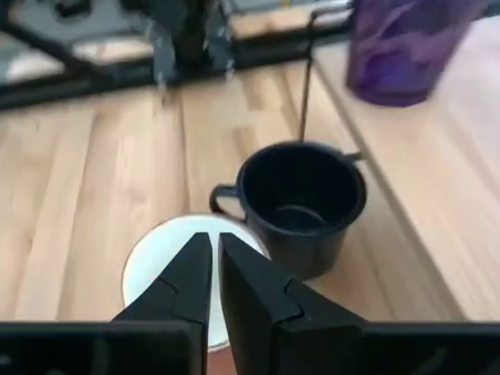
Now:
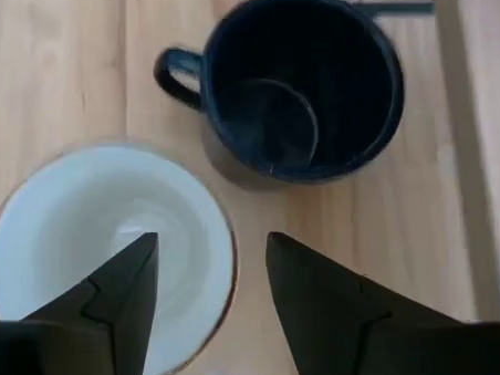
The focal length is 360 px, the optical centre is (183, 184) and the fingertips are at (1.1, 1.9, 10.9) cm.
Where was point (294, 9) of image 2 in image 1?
[291, 155]
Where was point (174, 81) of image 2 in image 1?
[222, 208]
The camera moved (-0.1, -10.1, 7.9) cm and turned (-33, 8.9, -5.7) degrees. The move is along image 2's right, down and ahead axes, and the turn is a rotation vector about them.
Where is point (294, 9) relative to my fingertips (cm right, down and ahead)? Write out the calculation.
Same point in image 1: (291, 155)
Lens distortion: small
Corrected for the turn = (291, 155) rotated by (33, -8.9, 5.7) degrees = (264, -75)
Parallax in y = -75 - 9 = -84 px
Pixels from centre = -75 - 184 = -259 px
Depth = (focal length * move down - pixels from centre * move ahead) / parallax = (360 * (-10.1) - (-259) * 7.9) / (-84) = (-3636 - (-2046.1)) / (-84) = -1589.9 / (-84) = 18.9 cm
Right of the camera = (x - centre x) * depth / focal length = (294 - 183) * 18.9 / 360 = 5.8 cm
Down from the camera = (y - centre y) * depth / focal length = (9 - 184) * 18.9 / 360 = -9.2 cm
From the fingertips = (right, down, depth) - fingertips = (5.8, -9.2, 18.9) - (1.1, 1.9, 10.9) = (4.7, -11.1, 8.0) cm
Would closing now pinch that exact spot? no
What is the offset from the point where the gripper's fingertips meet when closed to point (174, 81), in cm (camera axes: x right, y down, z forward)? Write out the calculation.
Same point in image 1: (222, 208)
Lens distortion: small
Corrected for the turn = (222, 208) rotated by (33, -8.9, 5.7) degrees = (174, -15)
Parallax in y = -15 - 81 = -96 px
Pixels from centre = -15 - 184 = -199 px
Depth = (focal length * move down - pixels from centre * move ahead) / parallax = (360 * (-10.1) - (-199) * 7.9) / (-96) = (-3636 - (-1572.1)) / (-96) = -2063.9 / (-96) = 21.5 cm
Right of the camera = (x - centre x) * depth / focal length = (174 - 183) * 21.5 / 360 = -0.5 cm
Down from the camera = (y - centre y) * depth / focal length = (81 - 184) * 21.5 / 360 = -6.2 cm
From the fingertips = (right, down, depth) - fingertips = (-0.5, -6.2, 21.5) - (1.1, 1.9, 10.9) = (-1.6, -8.1, 10.6) cm
Would closing now pinch that exact spot? no
